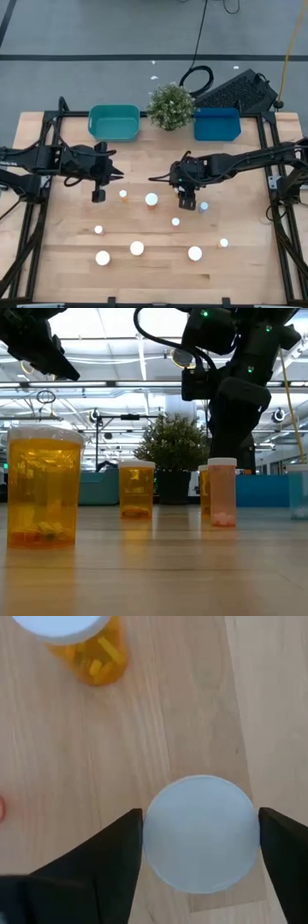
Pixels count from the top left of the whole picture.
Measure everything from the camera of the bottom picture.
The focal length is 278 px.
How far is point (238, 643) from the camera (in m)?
0.174
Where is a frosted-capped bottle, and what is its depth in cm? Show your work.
Pixel: (199, 832)
Opposite edges: (201, 775), (201, 893)
Size in pixels = 893 - 775 = 118 px
Real size ≈ 4.4 cm
Depth = focal length × real size / size in pixels = 278 × 4.4 / 118 = 10.4 cm
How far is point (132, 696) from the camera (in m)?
0.172
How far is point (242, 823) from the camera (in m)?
0.103
